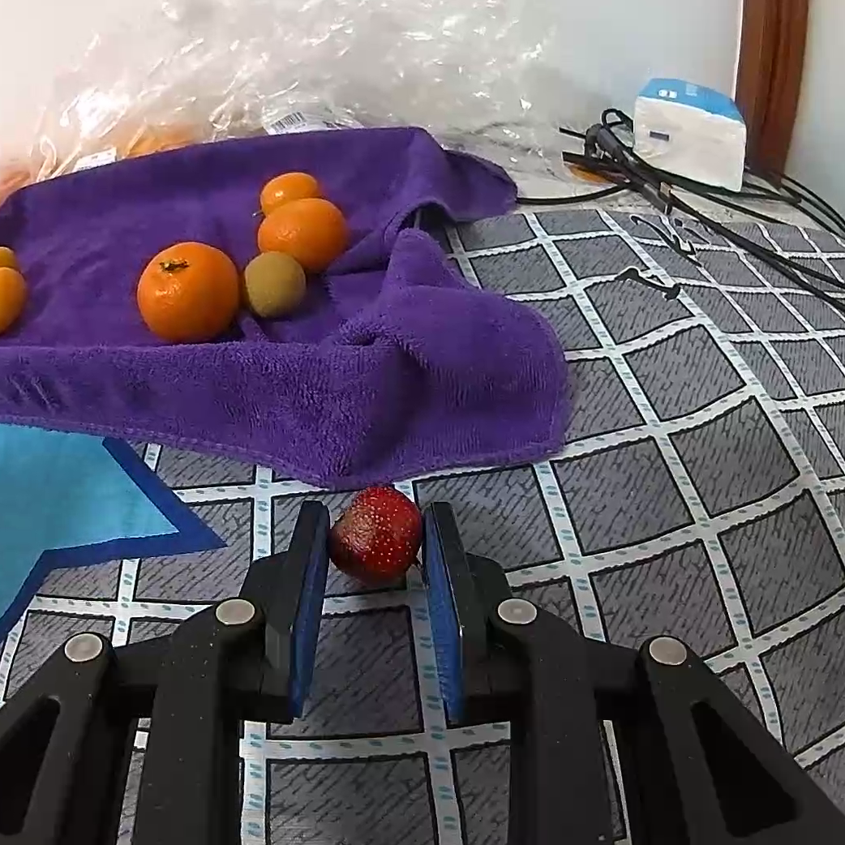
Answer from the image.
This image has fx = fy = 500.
<question>With y measured upward from the image's bottom edge, is the y of the big mandarin at (188, 291) less than the y of the strawberry at (376, 544)?</question>
<answer>no</answer>
<question>Printing this photo line by line beginning at the top, would the greenish round fruit at (275, 285) start printing later than the strawberry at (376, 544)?</question>
<answer>no</answer>
